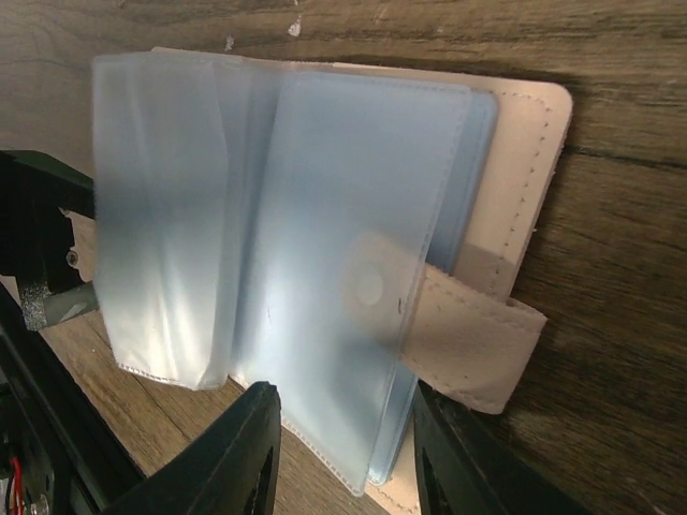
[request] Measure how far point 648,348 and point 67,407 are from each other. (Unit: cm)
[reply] Roughly 32.3 centimeters
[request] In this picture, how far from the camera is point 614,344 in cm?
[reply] Roughly 7.6 centimeters
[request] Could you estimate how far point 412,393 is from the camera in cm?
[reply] Roughly 9.5 centimeters
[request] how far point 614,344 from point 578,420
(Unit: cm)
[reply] Roughly 1.7 centimeters
